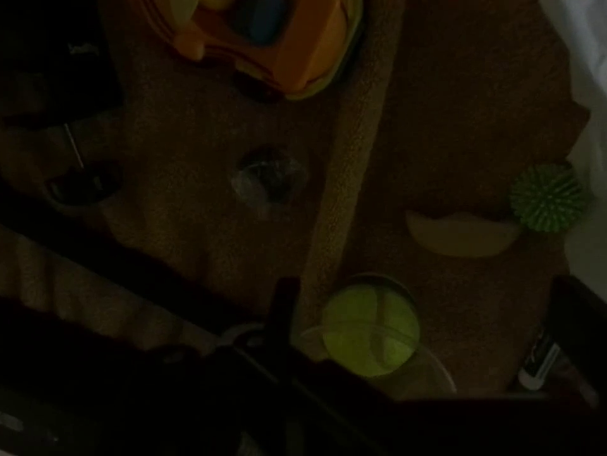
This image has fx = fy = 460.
Q1. Judging by depth only, is point (535,19) nearer to the viewer than point (197,221)? (yes/no)
A1. Yes

Q2. What depth would a depth sensor at the camera report for point (403,85)? Give it in cm. Round it. Don't use digits.
A2. Twenty-six centimetres

Q3. Looking at this photo, what's the depth of point (506,144)? Give it in cm. Round it. Don't use digits.
A3. Twenty-five centimetres

Q4. From where this photo was taken, how far away is point (477,91)? Give it in cm. Round it. Don't use digits.
A4. Twenty-five centimetres

Q5. Tell me how far into the scene point (355,334) sits, measured from the camera. Give it in cm. Round it. Don't use digits.
A5. Twenty-seven centimetres

Q6. I want to know how far point (495,149) is from the camera. Give it in cm. Round it. Don't use digits.
A6. Twenty-six centimetres

Q7. Checking: how far is point (477,91) from point (506,144)? Give it in cm. Round it. Don't use digits.
A7. Three centimetres

